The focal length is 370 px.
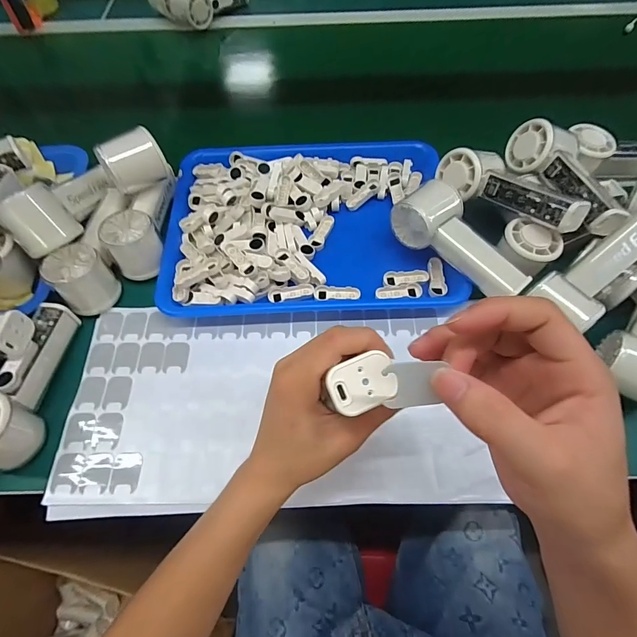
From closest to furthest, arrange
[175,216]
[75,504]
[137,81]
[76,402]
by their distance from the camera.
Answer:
1. [75,504]
2. [76,402]
3. [175,216]
4. [137,81]

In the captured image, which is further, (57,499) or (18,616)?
(18,616)

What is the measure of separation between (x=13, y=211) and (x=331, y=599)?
543 millimetres

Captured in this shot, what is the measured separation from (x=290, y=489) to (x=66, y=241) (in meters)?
0.345

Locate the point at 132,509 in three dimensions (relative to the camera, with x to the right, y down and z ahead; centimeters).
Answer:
(-16.3, 16.7, 32.6)

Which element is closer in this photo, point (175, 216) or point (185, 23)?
point (175, 216)

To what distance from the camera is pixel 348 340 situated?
221mm

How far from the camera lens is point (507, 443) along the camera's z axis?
0.517ft

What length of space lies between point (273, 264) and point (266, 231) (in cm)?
4.8

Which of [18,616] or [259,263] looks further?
[18,616]

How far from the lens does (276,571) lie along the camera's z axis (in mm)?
450

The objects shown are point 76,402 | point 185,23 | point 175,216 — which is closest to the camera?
point 76,402

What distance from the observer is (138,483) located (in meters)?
0.332

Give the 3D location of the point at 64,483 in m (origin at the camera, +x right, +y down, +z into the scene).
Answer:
(-0.230, 0.149, 0.336)

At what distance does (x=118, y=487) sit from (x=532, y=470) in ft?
1.092

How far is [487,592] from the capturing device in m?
0.392

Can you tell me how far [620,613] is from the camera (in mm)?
188

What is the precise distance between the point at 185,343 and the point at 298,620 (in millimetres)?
337

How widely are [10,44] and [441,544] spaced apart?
1.159 meters

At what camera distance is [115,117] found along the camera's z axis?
0.985 metres

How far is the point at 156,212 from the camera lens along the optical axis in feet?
1.426

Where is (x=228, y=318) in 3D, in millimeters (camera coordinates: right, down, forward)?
(-99, -1, 406)

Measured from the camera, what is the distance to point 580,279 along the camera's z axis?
1.158 ft
